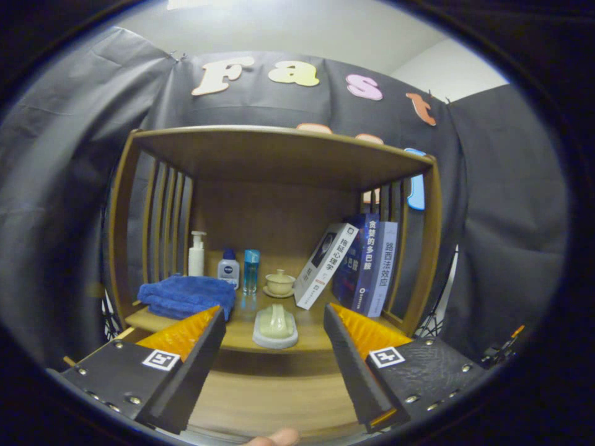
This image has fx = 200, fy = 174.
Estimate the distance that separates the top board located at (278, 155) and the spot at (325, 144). 107 millimetres
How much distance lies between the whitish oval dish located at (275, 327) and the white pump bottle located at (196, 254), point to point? 352 millimetres
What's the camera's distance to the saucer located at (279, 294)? 522 millimetres
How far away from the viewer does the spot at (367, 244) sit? 441 millimetres
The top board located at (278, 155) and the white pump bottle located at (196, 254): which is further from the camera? The white pump bottle
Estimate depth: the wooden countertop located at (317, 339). 315 millimetres
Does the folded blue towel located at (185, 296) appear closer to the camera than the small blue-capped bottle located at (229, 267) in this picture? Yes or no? Yes
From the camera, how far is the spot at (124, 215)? 257 millimetres
